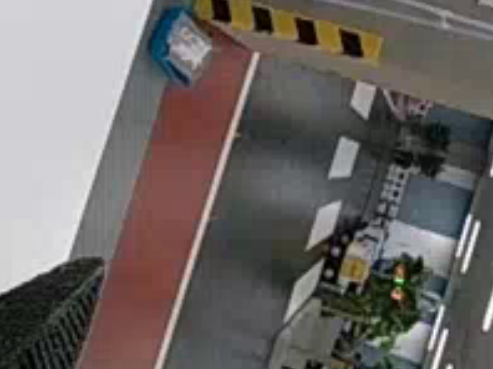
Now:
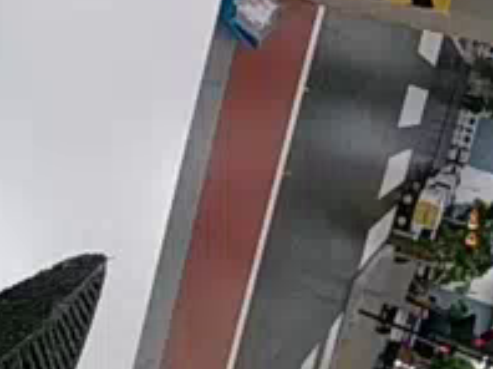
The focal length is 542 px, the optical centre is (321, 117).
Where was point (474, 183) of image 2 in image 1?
[401, 237]
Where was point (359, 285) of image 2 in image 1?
[283, 340]
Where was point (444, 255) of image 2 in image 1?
[370, 310]
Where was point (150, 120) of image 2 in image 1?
[65, 125]
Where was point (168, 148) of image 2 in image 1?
[82, 156]
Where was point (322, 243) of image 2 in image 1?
[246, 294]
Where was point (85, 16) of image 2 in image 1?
[6, 9]
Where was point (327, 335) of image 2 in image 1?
out of view
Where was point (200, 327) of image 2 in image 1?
out of view
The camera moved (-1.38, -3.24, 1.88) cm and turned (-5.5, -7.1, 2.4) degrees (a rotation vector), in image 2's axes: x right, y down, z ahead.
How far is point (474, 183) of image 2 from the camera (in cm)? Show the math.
In image 1: (401, 237)
Lens distortion: small
With the camera's turn undone = (401, 237) rotated by (5.5, 7.1, -2.4) degrees = (473, 181)
Parallax in y = 181 - 183 = -2 px, too small to triangulate
Depth ≈ 1164.2 cm
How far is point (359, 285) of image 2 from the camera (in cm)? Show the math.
In image 1: (283, 340)
Lens distortion: small
With the camera's turn undone = (283, 340) rotated by (5.5, 7.1, -2.4) degrees = (358, 281)
Parallax in y = 281 - 285 = -4 px, too small to triangulate
Depth ≈ 684.6 cm
